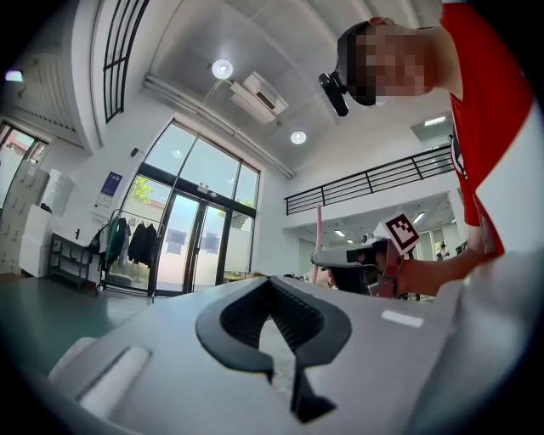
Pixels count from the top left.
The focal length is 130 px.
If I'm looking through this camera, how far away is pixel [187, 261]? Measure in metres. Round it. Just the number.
2.6
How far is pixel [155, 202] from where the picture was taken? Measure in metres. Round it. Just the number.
2.3
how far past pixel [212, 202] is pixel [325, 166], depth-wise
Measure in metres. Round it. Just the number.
1.2
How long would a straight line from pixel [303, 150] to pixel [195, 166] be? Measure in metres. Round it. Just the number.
4.6
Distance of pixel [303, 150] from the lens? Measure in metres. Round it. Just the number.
5.4
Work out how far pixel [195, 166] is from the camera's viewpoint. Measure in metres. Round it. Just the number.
3.1
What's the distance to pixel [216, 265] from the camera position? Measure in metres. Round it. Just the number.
3.1
